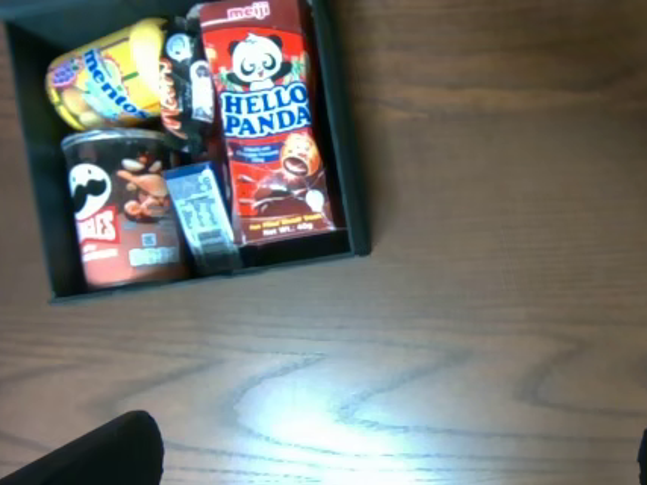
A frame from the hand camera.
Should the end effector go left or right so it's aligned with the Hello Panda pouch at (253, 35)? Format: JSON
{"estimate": "left"}

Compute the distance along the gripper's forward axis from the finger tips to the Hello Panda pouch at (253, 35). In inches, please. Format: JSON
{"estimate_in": 9.4}

